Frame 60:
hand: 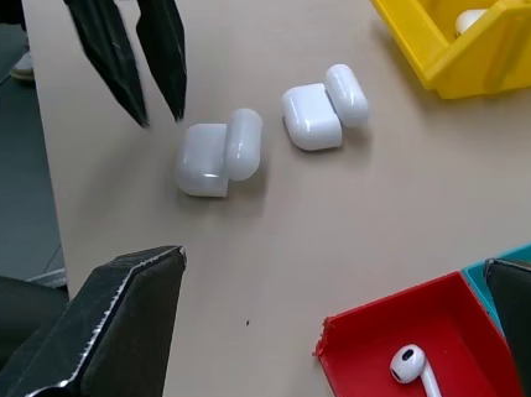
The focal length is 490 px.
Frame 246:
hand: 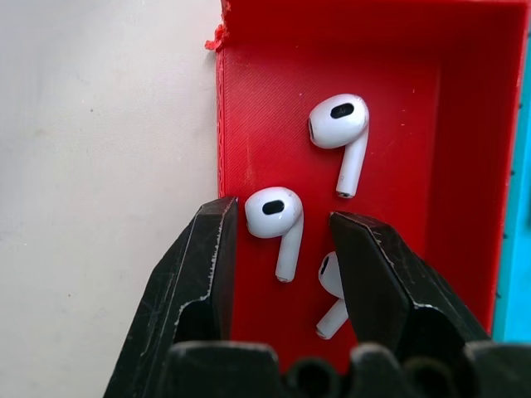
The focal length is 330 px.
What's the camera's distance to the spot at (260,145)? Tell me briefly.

Estimated at 10 centimeters.

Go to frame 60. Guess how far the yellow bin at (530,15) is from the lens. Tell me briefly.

The camera is 30 centimeters from the yellow bin at (530,15).

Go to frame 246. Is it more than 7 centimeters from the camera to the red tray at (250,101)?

Yes.

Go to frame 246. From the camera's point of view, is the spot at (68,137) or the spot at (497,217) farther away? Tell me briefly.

Looks like the spot at (68,137).

